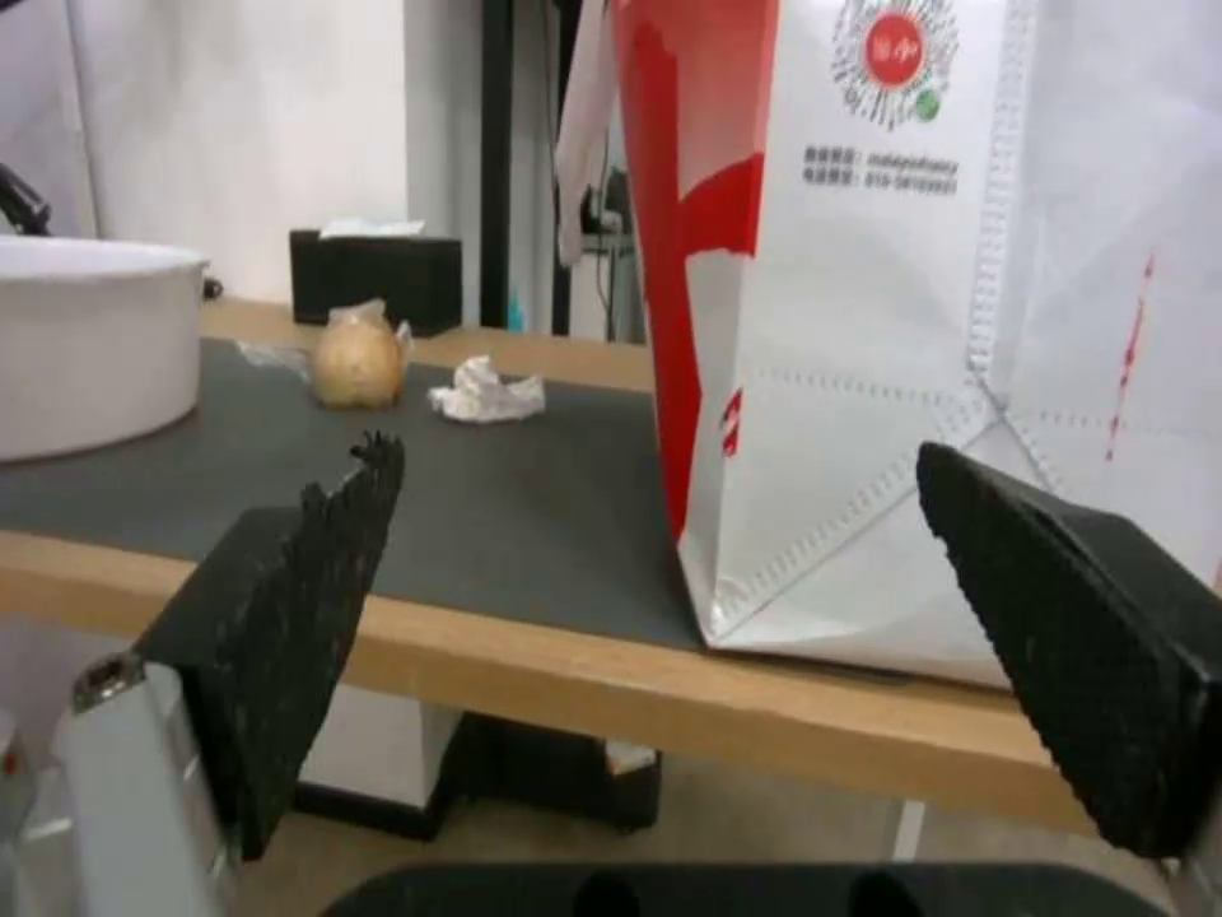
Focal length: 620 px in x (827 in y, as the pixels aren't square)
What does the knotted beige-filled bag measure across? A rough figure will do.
It measures about 0.08m.

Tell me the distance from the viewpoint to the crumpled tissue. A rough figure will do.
About 0.53m from the camera.

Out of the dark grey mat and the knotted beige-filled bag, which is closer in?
It looks like the dark grey mat is nearer.

